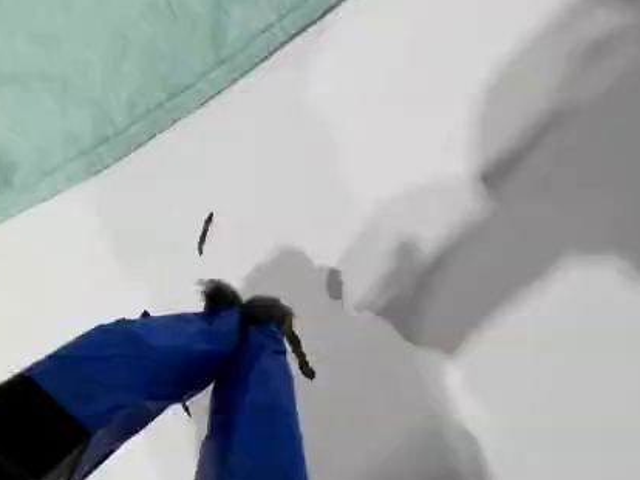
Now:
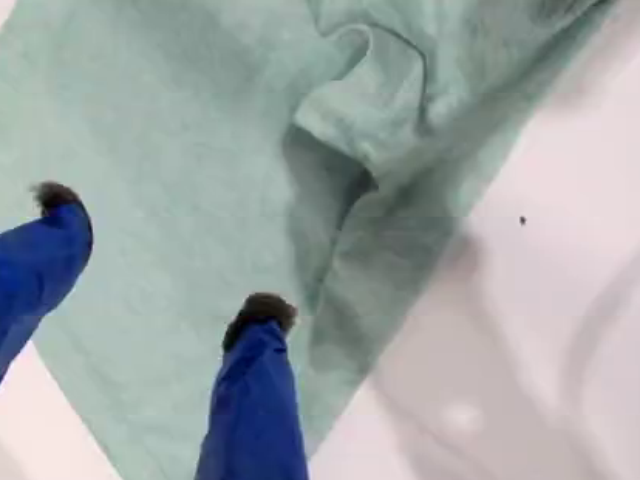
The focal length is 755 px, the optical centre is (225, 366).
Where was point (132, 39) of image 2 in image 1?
out of view
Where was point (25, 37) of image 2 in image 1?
out of view
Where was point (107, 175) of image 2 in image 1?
out of view
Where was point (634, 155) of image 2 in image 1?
out of view
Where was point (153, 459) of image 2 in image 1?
out of view
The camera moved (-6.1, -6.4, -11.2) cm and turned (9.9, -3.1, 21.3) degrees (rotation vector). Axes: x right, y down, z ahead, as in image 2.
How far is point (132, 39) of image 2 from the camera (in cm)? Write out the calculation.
In image 1: out of view, so can't triangulate
Depth ≈ 33.7 cm
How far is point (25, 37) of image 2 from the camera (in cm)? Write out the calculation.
In image 1: out of view, so can't triangulate
Depth ≈ 37.7 cm
